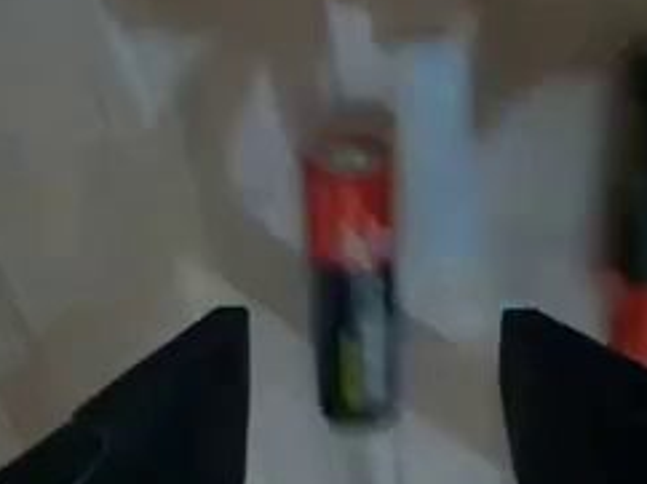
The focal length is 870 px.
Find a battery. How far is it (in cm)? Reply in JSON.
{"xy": [348, 164], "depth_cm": 12.4}
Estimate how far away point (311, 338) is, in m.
0.147
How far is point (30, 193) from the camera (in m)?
0.141
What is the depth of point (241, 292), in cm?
14.4
